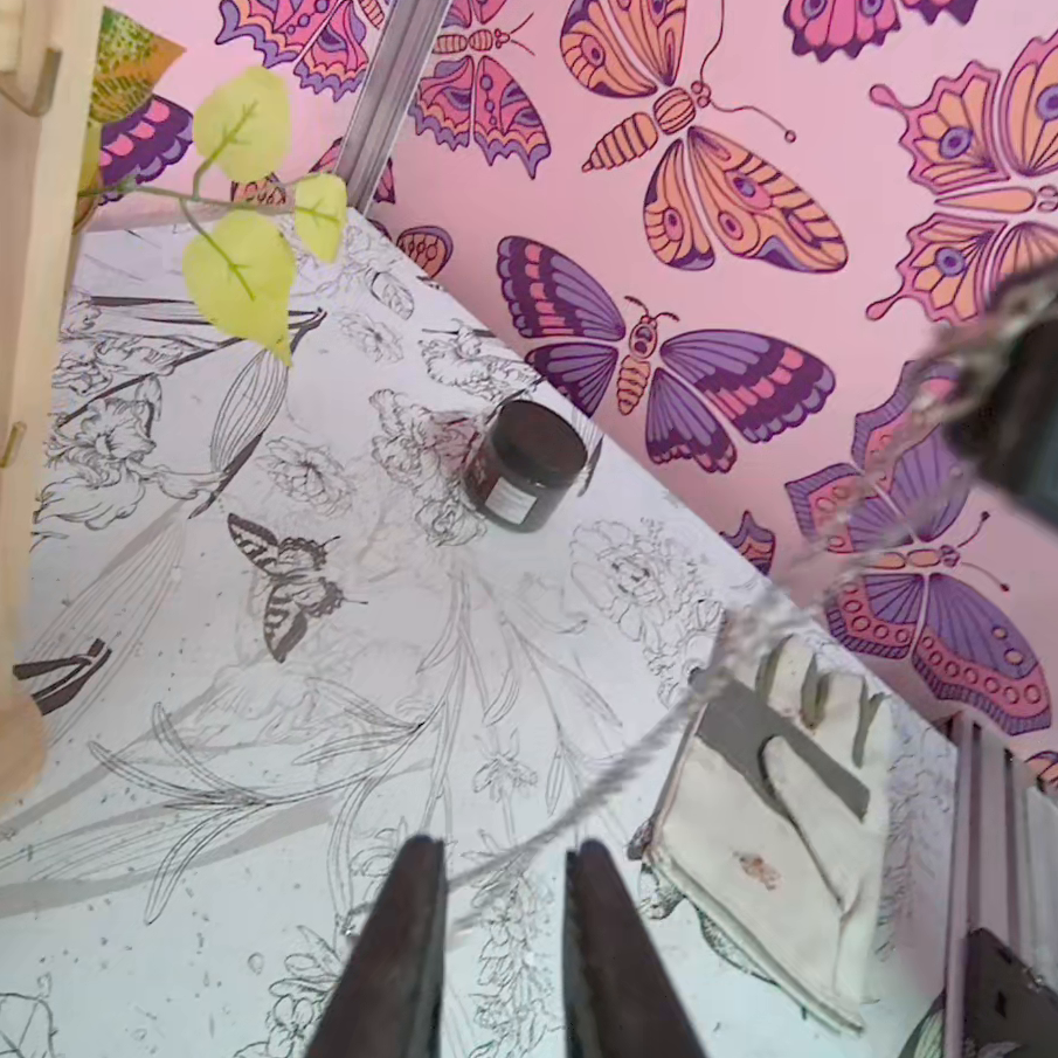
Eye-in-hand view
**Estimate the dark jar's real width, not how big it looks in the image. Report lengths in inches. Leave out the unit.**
2.7

